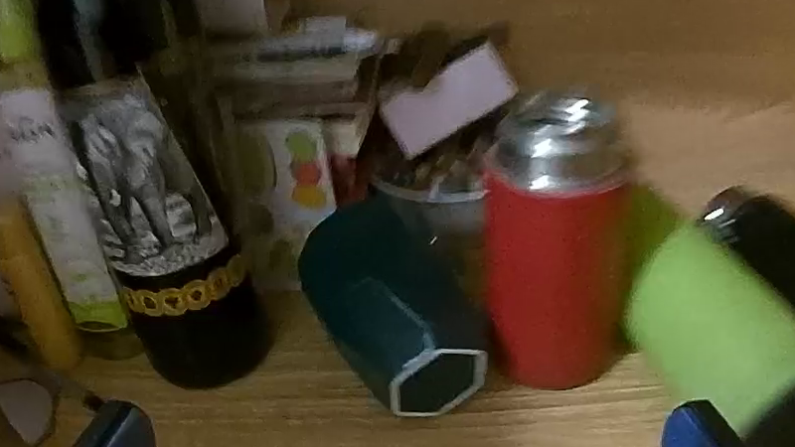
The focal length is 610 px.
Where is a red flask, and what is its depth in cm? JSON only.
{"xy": [556, 162], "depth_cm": 22.5}
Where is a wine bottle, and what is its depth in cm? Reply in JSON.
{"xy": [119, 23], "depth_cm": 20.4}
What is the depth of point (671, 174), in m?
0.441
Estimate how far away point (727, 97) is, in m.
0.413
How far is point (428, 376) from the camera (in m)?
0.247
